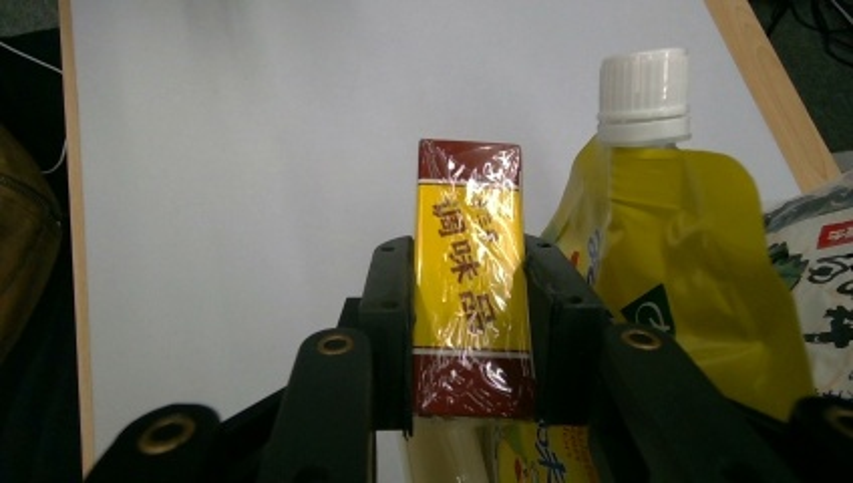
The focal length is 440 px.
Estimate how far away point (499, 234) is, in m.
0.104
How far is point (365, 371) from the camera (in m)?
0.064
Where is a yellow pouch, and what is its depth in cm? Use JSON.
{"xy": [656, 226], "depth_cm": 10.4}
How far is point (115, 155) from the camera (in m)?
0.276
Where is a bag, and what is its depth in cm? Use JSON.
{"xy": [31, 218], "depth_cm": 30.9}
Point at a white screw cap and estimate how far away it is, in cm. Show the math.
Position in the image: (644, 119)
Opposite edges: (641, 53), (644, 144)
Size in the image = √((644 − 641)² + (144 − 53)²) = 91 px
True size ≈ 2.0 cm
Distance from the camera = focal length × true size ÷ size in the image = 440 × 2.0 ÷ 91 = 9.7 cm
